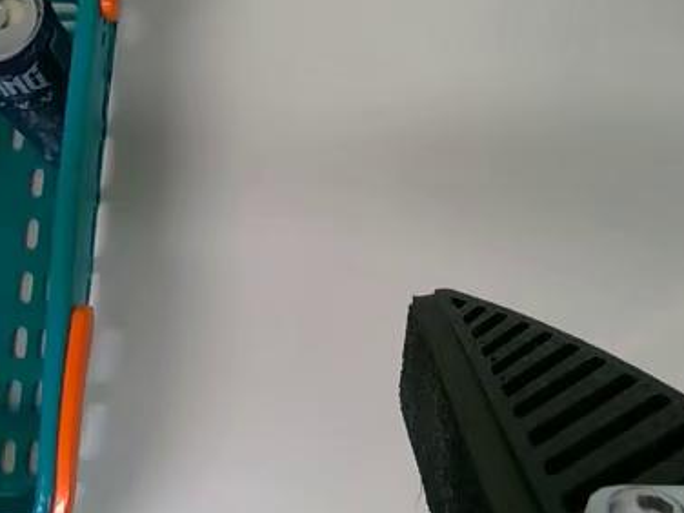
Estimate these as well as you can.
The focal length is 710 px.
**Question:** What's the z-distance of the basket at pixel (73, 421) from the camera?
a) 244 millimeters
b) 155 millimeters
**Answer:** a) 244 millimeters

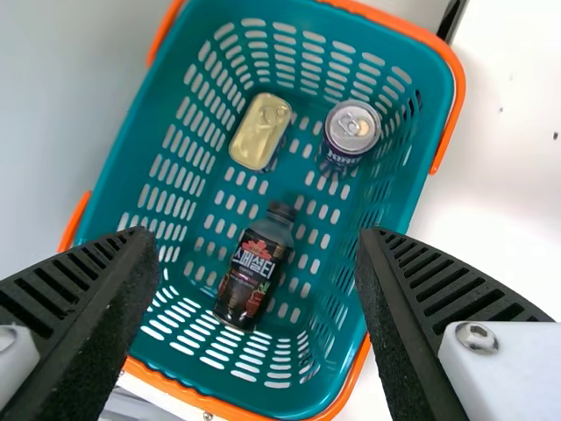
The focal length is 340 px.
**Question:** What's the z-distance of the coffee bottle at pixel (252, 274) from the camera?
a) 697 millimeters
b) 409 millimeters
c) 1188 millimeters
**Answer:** b) 409 millimeters

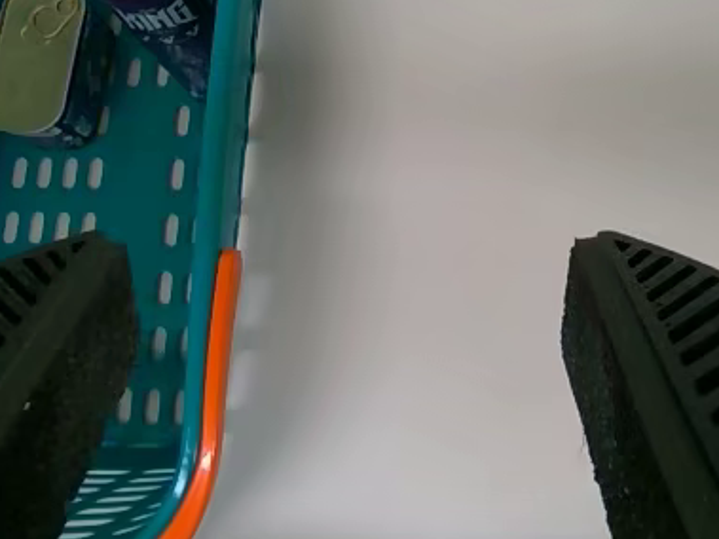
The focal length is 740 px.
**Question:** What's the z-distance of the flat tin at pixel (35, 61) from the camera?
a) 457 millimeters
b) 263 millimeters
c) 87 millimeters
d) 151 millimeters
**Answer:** a) 457 millimeters

